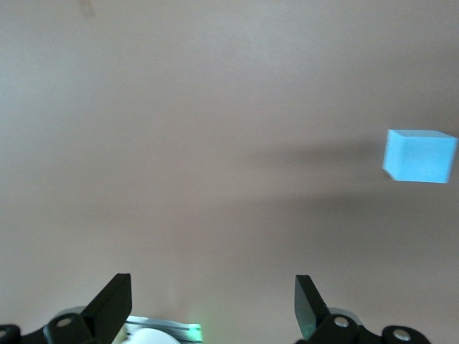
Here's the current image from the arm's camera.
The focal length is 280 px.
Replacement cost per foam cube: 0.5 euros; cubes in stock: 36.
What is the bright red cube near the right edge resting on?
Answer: The cube is light blue, on a greyish surface.
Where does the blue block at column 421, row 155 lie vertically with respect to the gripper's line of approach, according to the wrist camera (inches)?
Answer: 2.8 up
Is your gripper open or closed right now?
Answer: My gripper is open, with its two black fingers well apart.
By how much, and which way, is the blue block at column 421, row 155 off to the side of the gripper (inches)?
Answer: 10.1 right
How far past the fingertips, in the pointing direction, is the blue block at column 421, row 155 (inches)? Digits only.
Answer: 8.0
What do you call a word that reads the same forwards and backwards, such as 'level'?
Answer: A word that reads the same in both directions is called a palindrome.
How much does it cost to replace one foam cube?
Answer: Replacing one foam cube costs 0.5 euros.
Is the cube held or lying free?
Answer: Lying free.
